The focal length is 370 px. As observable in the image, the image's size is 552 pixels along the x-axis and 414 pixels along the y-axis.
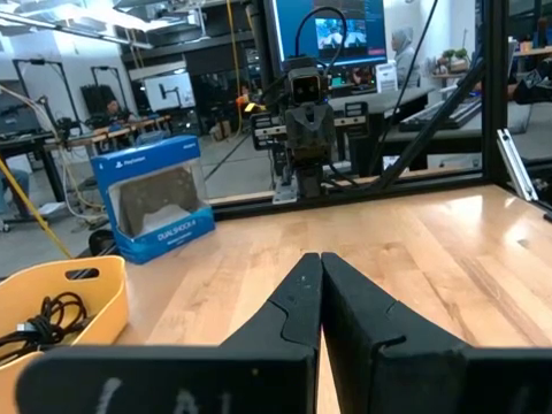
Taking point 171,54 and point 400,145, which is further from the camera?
point 171,54

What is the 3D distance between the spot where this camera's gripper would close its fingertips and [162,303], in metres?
0.434

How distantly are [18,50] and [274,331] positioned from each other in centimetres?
612.9

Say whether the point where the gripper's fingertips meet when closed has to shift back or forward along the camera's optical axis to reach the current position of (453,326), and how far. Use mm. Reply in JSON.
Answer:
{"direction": "forward", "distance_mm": 248}

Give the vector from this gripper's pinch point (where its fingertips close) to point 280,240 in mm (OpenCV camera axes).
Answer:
(-6, 37, 523)

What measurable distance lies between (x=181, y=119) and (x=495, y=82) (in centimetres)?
552.4

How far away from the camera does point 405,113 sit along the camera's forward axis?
1.136 meters

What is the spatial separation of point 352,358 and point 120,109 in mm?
5941

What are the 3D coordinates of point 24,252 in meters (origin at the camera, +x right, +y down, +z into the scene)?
(-2.217, 0.401, 3.310)

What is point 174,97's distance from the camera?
565.8 cm

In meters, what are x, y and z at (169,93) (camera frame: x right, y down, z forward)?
(-1.590, -1.697, 5.620)

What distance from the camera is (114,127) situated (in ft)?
16.328

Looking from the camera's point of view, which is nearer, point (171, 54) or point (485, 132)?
point (485, 132)

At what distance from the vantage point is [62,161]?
13.291ft

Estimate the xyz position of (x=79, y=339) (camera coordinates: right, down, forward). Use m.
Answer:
(-0.185, 0.125, 0.352)

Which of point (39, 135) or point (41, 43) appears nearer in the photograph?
point (39, 135)

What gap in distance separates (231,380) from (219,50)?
6147 mm

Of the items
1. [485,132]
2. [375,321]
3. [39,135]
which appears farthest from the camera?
[39,135]

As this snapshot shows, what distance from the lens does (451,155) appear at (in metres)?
0.970

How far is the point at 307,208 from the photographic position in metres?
0.762

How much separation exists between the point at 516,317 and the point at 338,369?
0.354 m

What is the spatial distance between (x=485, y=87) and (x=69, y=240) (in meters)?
3.501

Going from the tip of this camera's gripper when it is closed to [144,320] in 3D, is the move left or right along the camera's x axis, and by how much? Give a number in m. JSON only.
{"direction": "left", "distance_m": 0.176}

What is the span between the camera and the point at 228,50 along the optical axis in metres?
5.661

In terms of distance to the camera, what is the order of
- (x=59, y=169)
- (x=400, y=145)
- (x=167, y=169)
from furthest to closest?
1. (x=59, y=169)
2. (x=400, y=145)
3. (x=167, y=169)

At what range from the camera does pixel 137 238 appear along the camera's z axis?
2.049 ft

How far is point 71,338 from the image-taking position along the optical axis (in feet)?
1.432
